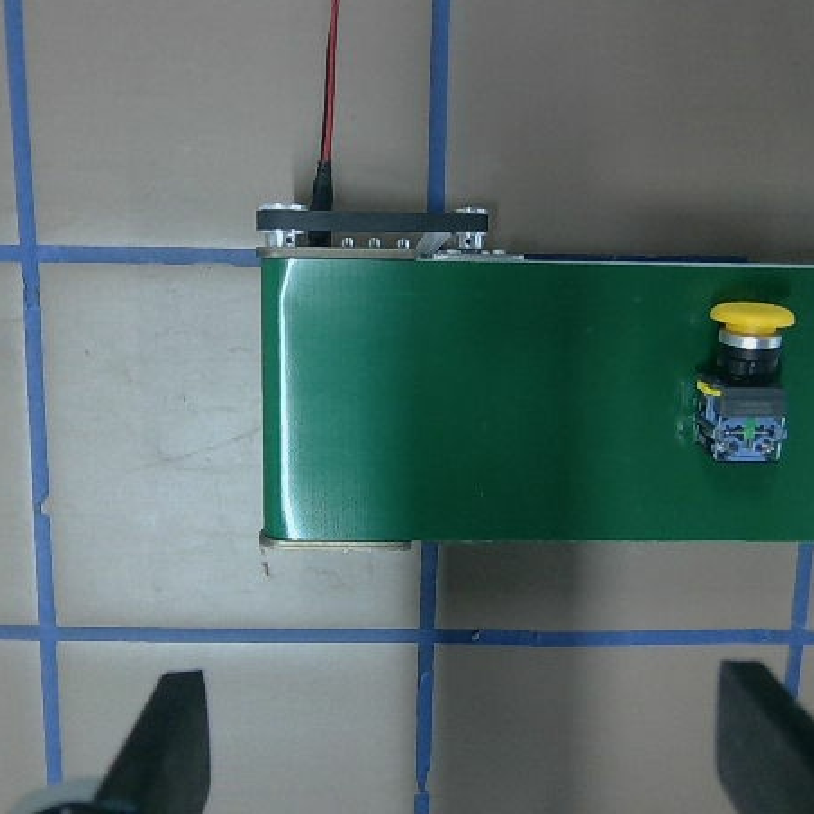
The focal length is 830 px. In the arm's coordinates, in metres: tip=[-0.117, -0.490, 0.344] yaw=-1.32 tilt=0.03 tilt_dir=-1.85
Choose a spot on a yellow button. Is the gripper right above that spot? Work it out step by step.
Yellow button: at (742, 317)
Where the gripper would land: (403, 426)
Offset right in the image: about 0.171 m
Offset up in the image: about 0.052 m
Image right, in the arm's axes = (cos(yaw), sin(yaw)) = (cos(-1.32), sin(-1.32)) = (0.248, -0.969)
Image up, in the arm's axes = (-sin(yaw), cos(yaw)) = (0.969, 0.248)
Move = offset right * image right + offset up * image up = 0.171 * (0.248, -0.969) + 0.052 * (0.969, 0.248) = (0.093, -0.153) m
Target = tip + move = (-0.117, -0.490) + (0.093, -0.153) = (-0.024, -0.643) m
Distance to move = sqrt(0.093^2 + (-0.153)^2) = 0.179 m
Lined up (within 0.02 m)? 0.179 >= 0.02, so no
